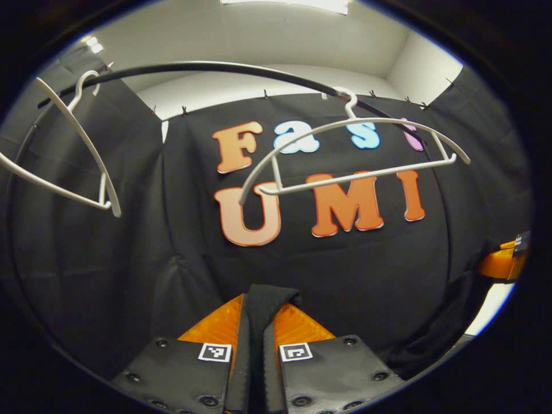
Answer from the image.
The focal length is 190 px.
Question: between pixel x=194, y=311 and the black garment at x=271, y=296 which is further from camera
Answer: Farther: pixel x=194, y=311

Question: What is the direct line distance between pixel x=194, y=311 and the black garment at x=271, y=296?
Answer: About 83.9 cm apart.

Question: If I'm looking through this camera, how far away is pixel x=148, y=203?
Answer: I'd say 67.6 cm.

Question: camera to pixel x=268, y=257 distance pls
Answer: 83.6 cm, roughly.

